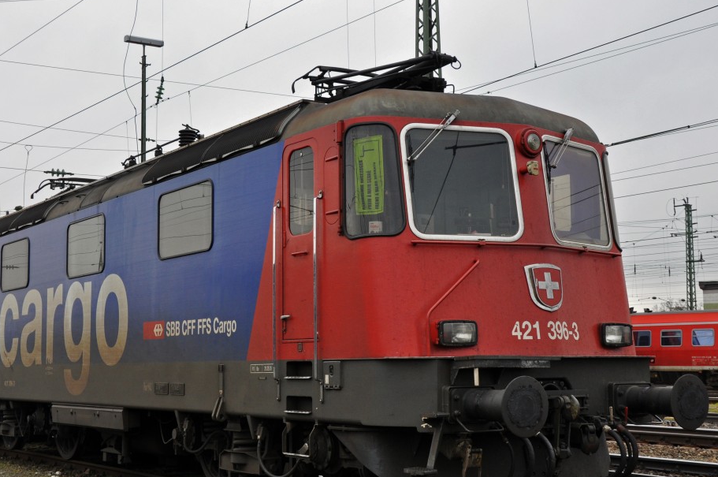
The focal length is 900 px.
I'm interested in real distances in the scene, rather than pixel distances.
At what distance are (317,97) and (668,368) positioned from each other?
2551cm

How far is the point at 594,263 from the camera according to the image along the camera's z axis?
813 cm

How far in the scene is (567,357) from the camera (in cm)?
742

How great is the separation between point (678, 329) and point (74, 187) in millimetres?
23387

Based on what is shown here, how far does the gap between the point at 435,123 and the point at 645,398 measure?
2.92 metres

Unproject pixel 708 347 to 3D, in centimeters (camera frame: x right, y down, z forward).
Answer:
(1170, 363, 3001)

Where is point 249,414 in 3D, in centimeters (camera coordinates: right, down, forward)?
(-103, 165, 846)

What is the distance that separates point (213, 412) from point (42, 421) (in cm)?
571

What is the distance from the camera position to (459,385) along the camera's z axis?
6.79 metres

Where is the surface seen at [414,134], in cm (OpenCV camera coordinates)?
(46, -86, 749)

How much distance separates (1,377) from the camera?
46.6 feet

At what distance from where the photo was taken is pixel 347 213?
7492 mm

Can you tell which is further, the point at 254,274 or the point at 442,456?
the point at 254,274

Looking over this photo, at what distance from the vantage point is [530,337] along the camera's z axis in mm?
7439

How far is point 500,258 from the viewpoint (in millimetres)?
7451

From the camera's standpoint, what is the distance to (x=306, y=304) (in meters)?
7.81

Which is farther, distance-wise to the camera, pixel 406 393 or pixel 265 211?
pixel 265 211

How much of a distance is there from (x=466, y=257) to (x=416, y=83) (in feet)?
6.42

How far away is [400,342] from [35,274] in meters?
8.04

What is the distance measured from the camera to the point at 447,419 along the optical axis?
671cm
